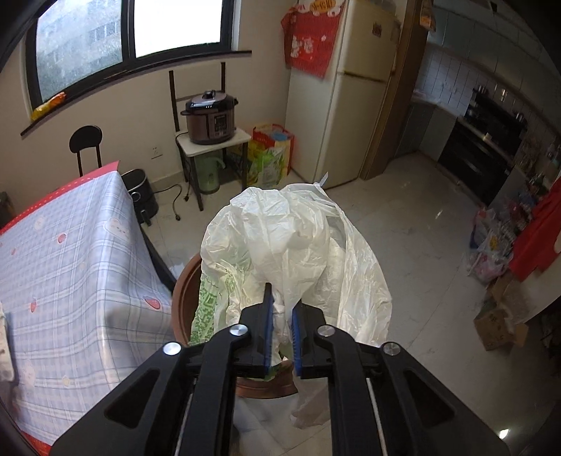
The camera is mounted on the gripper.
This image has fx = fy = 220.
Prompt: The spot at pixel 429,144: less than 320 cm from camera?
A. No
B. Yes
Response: B

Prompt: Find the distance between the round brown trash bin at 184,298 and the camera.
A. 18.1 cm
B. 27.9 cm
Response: B

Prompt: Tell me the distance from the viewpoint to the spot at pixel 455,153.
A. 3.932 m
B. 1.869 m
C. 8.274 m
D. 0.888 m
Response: B

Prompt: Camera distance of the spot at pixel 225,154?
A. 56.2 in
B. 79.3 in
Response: A

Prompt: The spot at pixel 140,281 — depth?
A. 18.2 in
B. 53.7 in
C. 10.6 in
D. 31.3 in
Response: C

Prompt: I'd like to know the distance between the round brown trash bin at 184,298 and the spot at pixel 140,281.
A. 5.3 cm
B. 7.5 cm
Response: B

